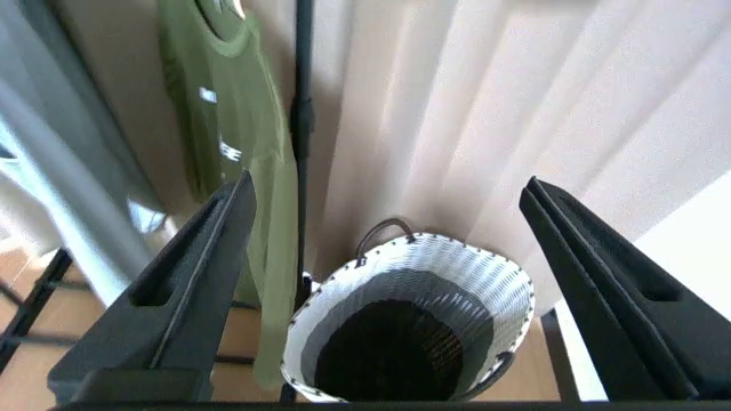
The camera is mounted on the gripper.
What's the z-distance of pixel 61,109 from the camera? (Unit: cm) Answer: 37.4 centimeters
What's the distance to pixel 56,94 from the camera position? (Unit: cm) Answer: 36.6 centimeters
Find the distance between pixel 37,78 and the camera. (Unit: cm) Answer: 34.5 centimeters
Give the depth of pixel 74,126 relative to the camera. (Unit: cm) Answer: 39.2 centimeters
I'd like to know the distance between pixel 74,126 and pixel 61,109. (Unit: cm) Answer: 2.3 centimeters
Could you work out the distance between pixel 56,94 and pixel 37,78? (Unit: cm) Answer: 2.3 centimeters
